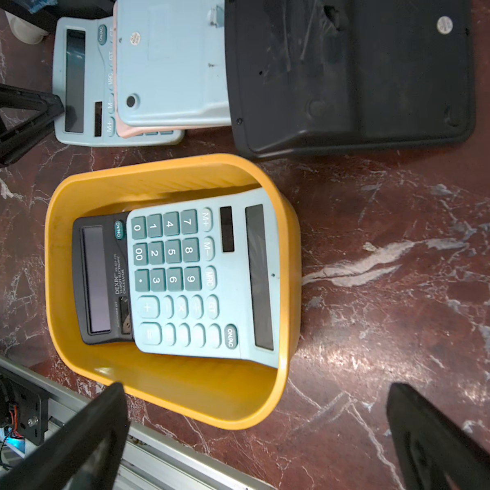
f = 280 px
If the end effector should aim straight at the light blue calculator at (83,84), what in-plane move is needed? Answer: About 7.2 inches left and 3.8 inches up.
Estimate the left/right move needed to align the gripper with the shallow yellow-orange plastic storage box at (222,392). Answer: From here, 1.0 inches left.
Estimate how much forward motion is left before the fingertips come level with the shallow yellow-orange plastic storage box at (222,392). Answer: Roughly 2.8 inches ahead of the tips.
